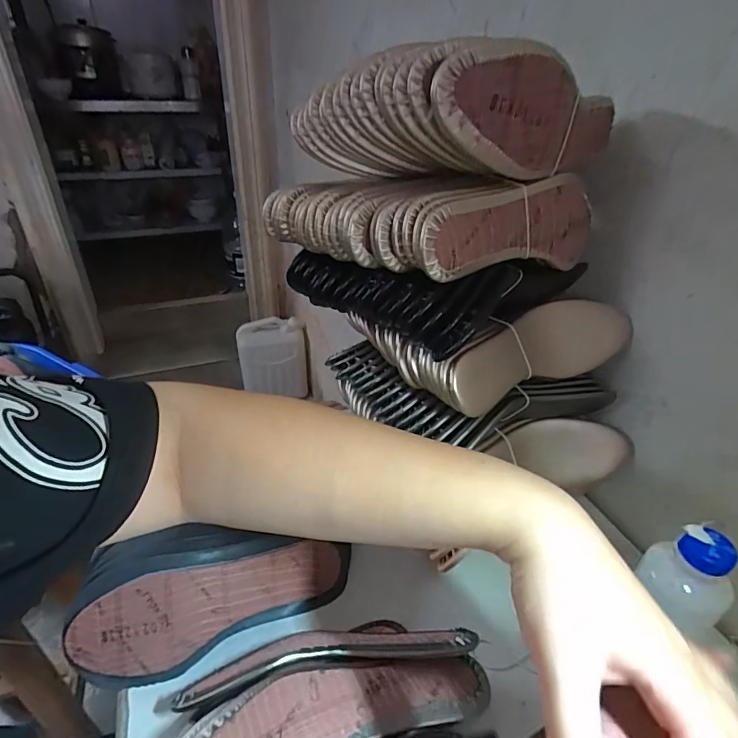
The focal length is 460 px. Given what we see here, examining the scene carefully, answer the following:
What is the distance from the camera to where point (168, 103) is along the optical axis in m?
2.237

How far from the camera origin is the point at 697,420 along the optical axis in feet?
1.382

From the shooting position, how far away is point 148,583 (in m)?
0.390

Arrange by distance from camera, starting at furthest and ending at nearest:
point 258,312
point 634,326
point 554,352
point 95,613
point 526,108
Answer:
1. point 258,312
2. point 554,352
3. point 634,326
4. point 95,613
5. point 526,108

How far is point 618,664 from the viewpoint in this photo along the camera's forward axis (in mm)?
195

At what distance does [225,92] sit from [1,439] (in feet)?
7.288

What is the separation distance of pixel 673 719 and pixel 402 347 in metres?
0.291

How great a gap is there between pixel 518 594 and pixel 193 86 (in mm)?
2615

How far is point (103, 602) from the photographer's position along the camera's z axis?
0.391 m

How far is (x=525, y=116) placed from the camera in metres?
0.306

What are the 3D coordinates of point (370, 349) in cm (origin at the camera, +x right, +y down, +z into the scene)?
(0.1, -2.2, 50.8)

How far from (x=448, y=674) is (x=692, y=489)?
0.287 meters

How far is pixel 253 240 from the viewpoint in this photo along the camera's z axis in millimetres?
1941

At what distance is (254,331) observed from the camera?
1860mm

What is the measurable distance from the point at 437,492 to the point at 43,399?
0.695 ft

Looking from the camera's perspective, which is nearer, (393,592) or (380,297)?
(380,297)

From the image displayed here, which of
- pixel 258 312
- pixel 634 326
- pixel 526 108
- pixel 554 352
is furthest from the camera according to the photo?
pixel 258 312

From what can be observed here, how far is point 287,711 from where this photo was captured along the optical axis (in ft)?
1.015

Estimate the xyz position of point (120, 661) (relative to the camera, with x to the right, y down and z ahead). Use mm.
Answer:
(-211, 247, 387)

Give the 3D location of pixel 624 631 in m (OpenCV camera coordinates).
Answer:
(0.111, 0.114, 0.198)

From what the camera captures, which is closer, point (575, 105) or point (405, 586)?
point (575, 105)

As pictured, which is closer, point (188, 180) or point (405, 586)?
point (405, 586)

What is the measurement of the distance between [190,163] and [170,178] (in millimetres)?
137
